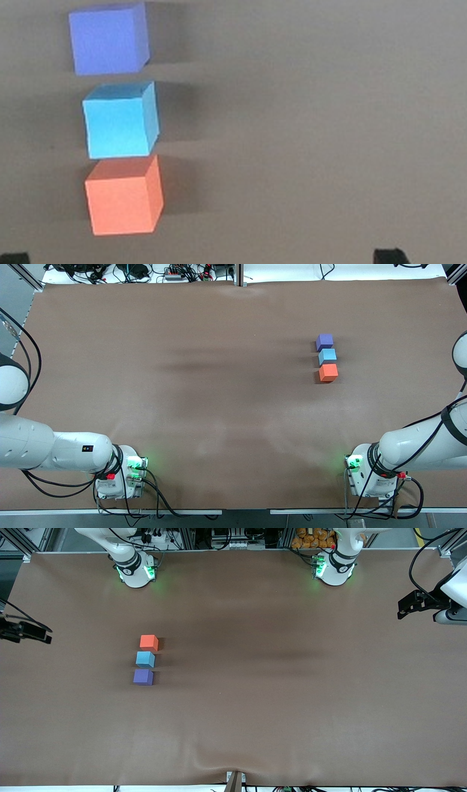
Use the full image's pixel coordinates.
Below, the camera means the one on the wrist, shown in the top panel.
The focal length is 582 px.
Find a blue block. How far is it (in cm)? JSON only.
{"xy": [122, 122], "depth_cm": 55.7}
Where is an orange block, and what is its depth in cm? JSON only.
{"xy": [125, 197], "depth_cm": 57.6}
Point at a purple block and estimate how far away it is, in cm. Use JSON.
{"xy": [110, 39], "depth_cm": 54.3}
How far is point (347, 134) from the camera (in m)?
0.61
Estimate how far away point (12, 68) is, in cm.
61.5
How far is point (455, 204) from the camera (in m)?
0.62
